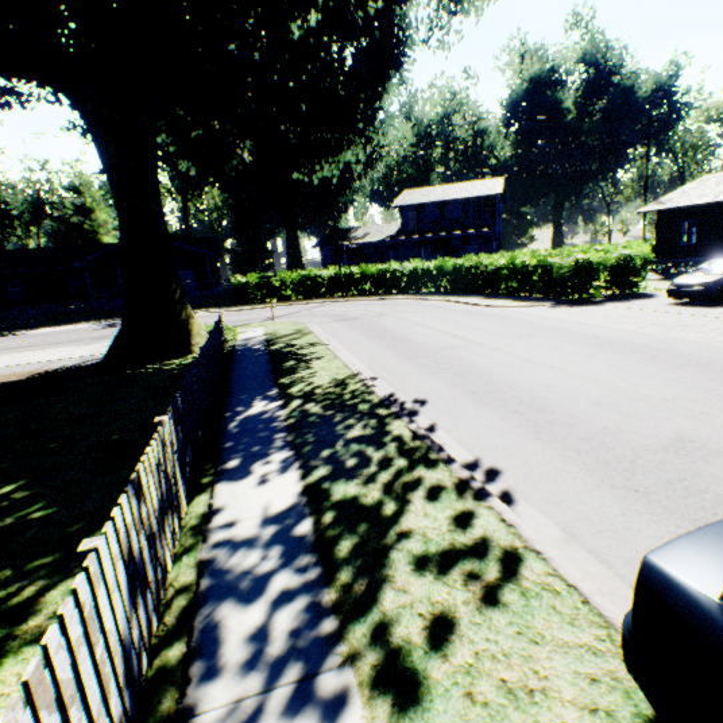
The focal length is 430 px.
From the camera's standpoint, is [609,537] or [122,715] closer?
[122,715]

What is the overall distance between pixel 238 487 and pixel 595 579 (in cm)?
433

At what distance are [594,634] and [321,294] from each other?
33185 mm

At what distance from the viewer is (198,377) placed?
845 cm

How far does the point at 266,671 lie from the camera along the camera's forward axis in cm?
323

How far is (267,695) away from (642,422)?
255 inches

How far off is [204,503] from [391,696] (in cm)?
350

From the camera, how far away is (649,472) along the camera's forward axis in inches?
210

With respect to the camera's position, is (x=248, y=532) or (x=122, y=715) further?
(x=248, y=532)

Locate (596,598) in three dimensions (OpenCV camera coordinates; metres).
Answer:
(1.92, 1.93, 3.46)

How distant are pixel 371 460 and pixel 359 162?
67040 mm

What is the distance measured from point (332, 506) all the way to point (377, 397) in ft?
13.1

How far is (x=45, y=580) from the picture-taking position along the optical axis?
4.69m

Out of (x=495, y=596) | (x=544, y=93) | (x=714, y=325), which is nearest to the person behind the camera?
(x=495, y=596)

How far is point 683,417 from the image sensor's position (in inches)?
265

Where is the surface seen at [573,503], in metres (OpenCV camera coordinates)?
(2.46, 1.65, 4.90)

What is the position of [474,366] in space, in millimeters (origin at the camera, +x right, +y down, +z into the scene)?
(2907, 120, 10965)

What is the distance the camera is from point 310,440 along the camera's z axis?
7206 mm

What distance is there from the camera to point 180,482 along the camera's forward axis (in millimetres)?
5510

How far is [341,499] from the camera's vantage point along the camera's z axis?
17.5 ft

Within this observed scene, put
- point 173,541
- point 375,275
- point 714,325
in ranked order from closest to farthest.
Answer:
point 173,541
point 714,325
point 375,275

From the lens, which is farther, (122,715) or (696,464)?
(696,464)

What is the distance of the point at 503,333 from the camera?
1453cm
